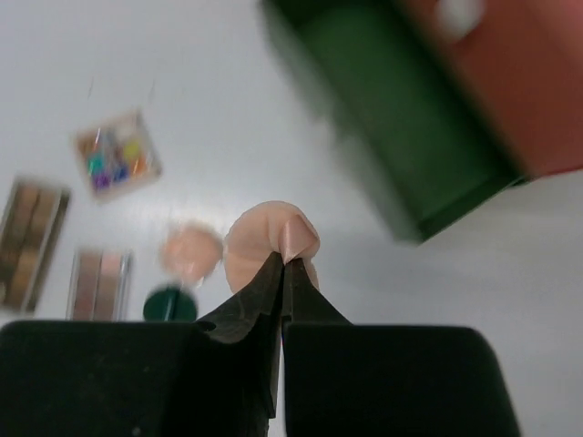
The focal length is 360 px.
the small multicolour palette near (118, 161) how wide 75 millimeters
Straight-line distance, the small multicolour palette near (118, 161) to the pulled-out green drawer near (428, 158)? 301 millimeters
